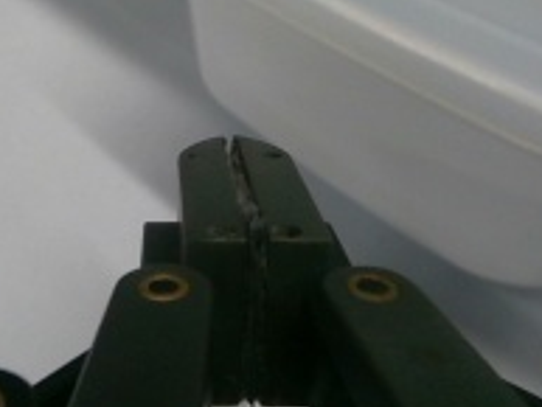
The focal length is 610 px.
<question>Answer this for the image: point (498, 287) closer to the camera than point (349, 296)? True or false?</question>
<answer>false</answer>
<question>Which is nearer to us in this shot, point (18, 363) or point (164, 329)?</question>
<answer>point (164, 329)</answer>
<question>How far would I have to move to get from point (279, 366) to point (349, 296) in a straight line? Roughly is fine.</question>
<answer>~14 mm</answer>
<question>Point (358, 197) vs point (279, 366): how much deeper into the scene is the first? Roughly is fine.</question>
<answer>~96 mm</answer>
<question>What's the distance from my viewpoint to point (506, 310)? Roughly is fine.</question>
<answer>~165 mm</answer>
